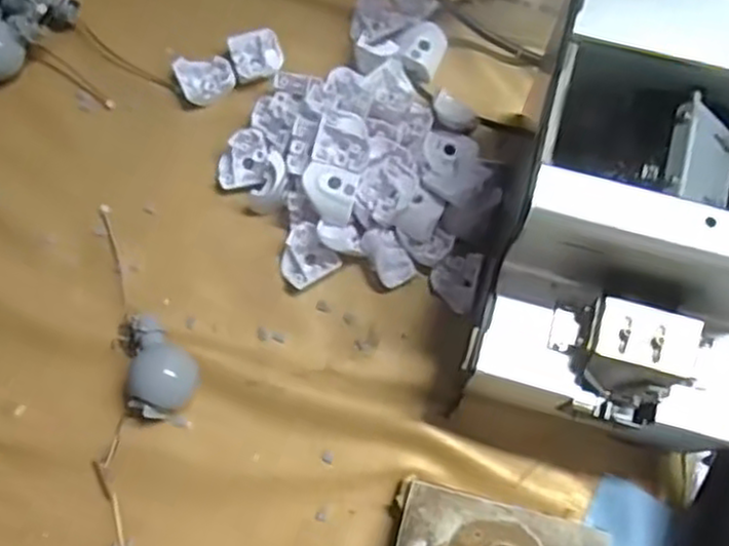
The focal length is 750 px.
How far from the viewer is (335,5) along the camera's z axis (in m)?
0.525

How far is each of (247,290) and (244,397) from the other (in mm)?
64

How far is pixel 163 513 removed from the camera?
15.88 inches

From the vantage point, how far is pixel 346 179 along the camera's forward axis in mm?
423

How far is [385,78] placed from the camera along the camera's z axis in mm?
461

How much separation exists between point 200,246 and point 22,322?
110 millimetres

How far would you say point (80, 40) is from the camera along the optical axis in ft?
1.632

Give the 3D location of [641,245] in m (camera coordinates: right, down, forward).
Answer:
(0.113, -0.011, 0.308)

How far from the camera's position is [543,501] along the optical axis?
402 mm

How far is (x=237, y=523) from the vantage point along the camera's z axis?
1.320 ft

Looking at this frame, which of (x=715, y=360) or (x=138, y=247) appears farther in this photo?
(x=138, y=247)

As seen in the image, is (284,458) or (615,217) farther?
(284,458)

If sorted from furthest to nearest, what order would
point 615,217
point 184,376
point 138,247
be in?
point 138,247 > point 184,376 > point 615,217

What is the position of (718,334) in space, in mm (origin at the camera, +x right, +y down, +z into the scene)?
(167, 29, 355)

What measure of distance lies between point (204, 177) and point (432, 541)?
0.249 metres

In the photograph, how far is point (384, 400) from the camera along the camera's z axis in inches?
16.51

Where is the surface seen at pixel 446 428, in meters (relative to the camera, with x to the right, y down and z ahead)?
(0.045, 0.086, 0.414)

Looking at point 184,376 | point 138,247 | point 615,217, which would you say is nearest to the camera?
point 615,217

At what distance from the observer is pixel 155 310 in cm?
43.5

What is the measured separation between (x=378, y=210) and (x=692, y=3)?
7.35 inches

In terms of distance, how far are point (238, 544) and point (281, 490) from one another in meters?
0.036

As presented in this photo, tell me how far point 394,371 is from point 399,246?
0.074 meters
